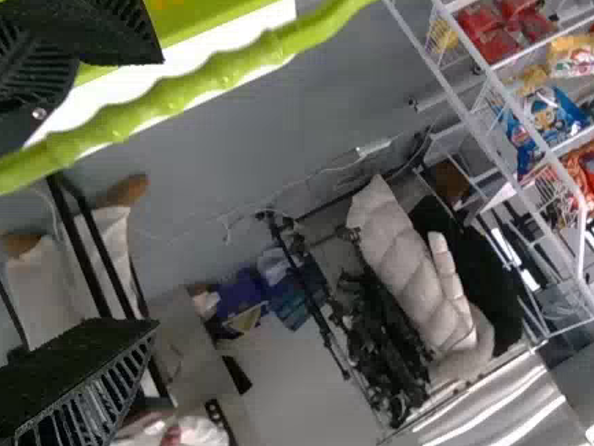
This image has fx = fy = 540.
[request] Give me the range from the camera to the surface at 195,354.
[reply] 370 cm
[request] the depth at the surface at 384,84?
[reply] 268 cm
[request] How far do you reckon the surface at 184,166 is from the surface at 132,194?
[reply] 27 cm
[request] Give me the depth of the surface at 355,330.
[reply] 318 cm
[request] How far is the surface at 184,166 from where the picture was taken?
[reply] 248 cm
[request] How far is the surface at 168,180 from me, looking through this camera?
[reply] 251 cm
